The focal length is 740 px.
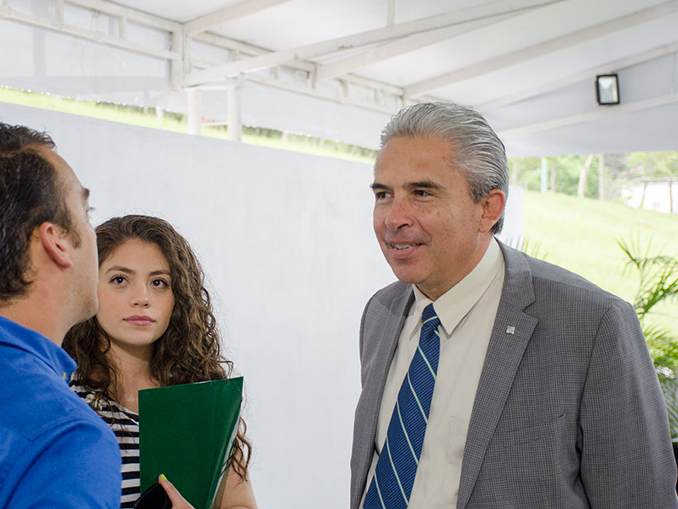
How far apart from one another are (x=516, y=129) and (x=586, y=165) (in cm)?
1477

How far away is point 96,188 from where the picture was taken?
292 centimetres

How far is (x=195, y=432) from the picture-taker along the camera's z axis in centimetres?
127

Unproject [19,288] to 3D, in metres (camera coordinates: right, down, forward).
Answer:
(-0.40, 0.04, 0.89)

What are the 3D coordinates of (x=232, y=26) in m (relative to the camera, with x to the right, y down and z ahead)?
(-0.61, -1.30, 4.20)

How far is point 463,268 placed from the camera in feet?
5.46

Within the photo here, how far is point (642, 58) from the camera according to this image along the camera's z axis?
251 inches

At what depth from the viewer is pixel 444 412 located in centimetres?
156

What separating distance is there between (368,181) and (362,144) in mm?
1044

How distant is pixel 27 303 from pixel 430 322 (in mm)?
973

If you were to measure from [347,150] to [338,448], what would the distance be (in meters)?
4.79

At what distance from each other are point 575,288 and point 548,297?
0.18 feet

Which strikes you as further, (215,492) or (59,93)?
(59,93)

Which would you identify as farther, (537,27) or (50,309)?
(537,27)

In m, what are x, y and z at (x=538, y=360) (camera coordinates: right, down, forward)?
(0.40, 0.21, 1.51)

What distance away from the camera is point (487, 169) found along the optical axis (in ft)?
5.40

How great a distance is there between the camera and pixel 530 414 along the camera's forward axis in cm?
148

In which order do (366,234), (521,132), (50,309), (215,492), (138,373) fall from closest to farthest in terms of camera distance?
(50,309), (215,492), (138,373), (366,234), (521,132)

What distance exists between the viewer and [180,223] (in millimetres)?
3322

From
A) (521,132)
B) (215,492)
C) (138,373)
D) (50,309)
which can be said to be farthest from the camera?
(521,132)

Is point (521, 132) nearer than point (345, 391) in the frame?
No

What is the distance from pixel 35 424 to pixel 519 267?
3.79 feet

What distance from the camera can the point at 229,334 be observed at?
3538 mm
